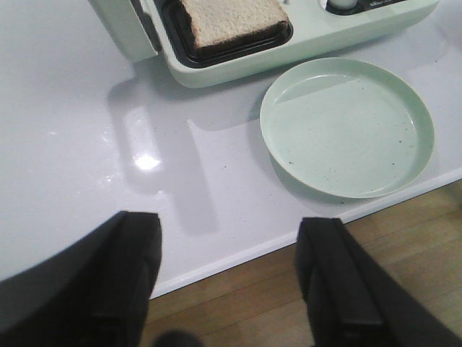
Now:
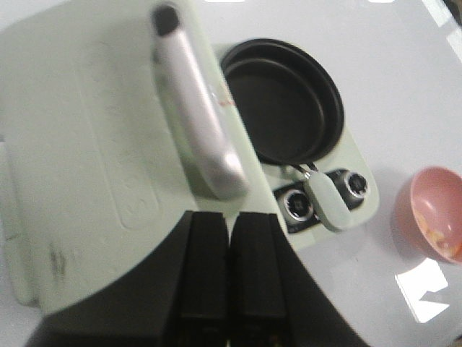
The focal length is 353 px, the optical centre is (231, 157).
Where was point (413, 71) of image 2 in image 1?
out of view
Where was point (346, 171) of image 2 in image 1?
out of view
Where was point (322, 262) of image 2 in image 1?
[395, 62]
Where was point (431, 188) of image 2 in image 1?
out of view
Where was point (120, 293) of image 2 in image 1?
on the gripper
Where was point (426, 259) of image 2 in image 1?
out of view
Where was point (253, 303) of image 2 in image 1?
out of view
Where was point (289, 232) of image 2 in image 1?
[343, 13]
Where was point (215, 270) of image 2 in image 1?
on the gripper
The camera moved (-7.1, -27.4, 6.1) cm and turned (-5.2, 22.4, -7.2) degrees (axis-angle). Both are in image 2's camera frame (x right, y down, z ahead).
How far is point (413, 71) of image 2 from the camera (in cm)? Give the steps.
Match in image 1: out of view, so can't triangulate
Estimated depth ≈ 66.4 cm
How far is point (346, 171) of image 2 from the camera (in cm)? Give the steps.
Match in image 1: out of view, so can't triangulate
Estimated depth ≈ 39.9 cm
